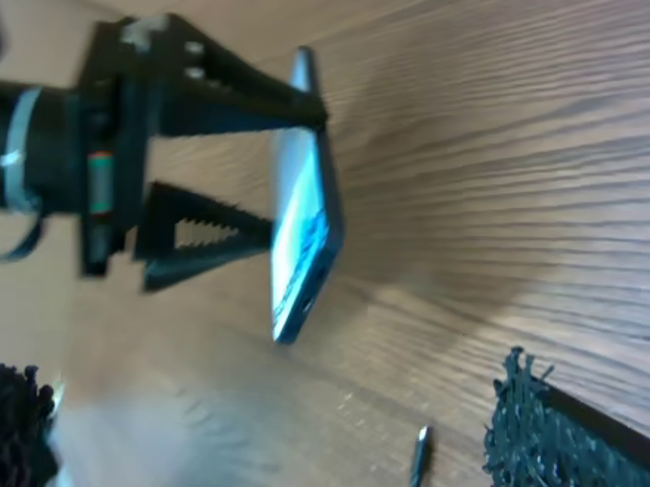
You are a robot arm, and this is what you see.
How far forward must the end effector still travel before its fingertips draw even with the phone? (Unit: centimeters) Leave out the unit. 10.4
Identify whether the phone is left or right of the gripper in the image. right
